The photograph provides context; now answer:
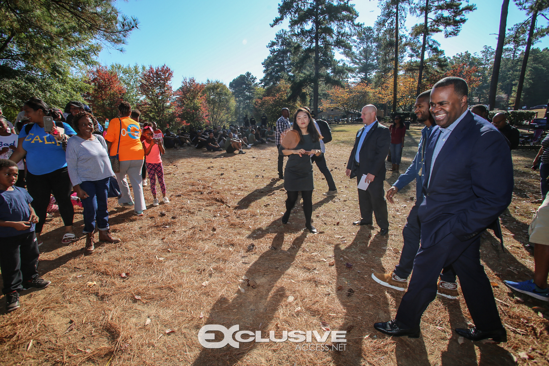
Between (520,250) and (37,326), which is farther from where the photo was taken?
(520,250)

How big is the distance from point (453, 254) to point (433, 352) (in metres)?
1.03

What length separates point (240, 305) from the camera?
2881mm

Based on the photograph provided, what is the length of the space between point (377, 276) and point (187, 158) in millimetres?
11248

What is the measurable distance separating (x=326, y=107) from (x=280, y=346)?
58499 mm

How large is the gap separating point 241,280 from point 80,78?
61.7 ft

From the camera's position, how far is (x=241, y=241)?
4.38 meters

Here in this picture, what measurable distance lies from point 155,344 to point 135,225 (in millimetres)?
3195

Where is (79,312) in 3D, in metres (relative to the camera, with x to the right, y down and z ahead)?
(-2.26, 1.50, 2.76)

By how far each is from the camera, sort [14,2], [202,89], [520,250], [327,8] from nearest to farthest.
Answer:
[520,250]
[14,2]
[327,8]
[202,89]

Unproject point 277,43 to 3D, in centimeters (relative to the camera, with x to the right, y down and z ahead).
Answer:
(38, -2055, 3500)

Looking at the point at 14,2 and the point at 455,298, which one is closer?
the point at 455,298

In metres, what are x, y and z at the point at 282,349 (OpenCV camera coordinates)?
(0.08, 1.63, 2.34)

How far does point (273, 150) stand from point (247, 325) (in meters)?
13.7

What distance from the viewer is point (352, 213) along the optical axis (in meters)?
5.57

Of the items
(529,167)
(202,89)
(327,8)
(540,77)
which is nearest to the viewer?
(529,167)

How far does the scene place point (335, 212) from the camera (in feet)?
18.4

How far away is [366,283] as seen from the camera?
3262 mm

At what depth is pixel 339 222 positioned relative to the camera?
202 inches

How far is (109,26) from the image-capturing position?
689cm

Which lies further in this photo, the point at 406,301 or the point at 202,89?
the point at 202,89

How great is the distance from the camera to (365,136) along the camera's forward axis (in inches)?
168

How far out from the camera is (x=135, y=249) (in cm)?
409
